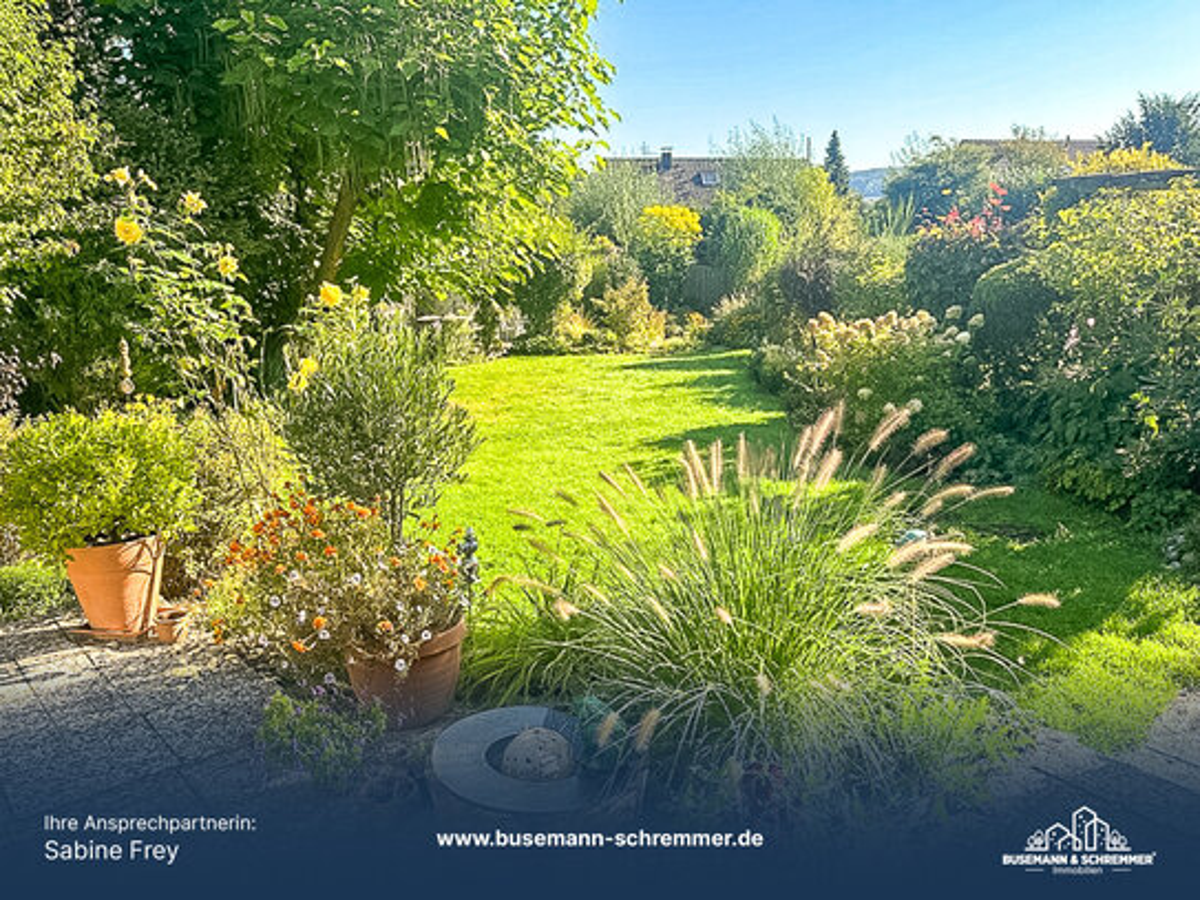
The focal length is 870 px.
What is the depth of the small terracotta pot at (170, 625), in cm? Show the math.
Endpoints: (170, 607), (170, 644)
Real size ≈ 16.9 cm
Size in pixels = 644 − 607 = 37 px
Distance = focal length × real size / size in pixels = 870 × 16.9 / 37 = 397.4 cm
